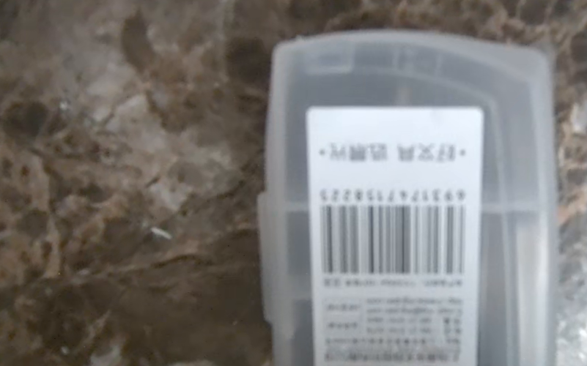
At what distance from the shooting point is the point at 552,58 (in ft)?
0.251

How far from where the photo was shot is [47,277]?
0.103 m

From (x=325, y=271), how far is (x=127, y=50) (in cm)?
5.2

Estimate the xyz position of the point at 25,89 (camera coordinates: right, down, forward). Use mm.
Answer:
(-44, -15, 98)

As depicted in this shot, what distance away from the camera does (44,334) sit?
0.346 ft

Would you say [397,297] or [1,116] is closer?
[397,297]

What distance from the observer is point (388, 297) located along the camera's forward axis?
6.6 centimetres

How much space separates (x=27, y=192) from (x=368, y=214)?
2.61 inches

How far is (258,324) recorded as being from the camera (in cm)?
9.6

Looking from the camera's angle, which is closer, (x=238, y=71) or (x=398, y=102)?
(x=398, y=102)

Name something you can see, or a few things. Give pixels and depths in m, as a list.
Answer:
- compass set case (409, 254): 0.065 m

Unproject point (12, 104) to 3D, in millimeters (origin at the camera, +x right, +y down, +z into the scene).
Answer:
(-46, -12, 99)

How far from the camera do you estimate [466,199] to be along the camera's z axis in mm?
62

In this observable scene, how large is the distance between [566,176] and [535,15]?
1.04 inches

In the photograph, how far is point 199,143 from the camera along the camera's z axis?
0.304ft

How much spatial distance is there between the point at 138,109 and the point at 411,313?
0.058 meters

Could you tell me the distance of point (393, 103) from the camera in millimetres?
64
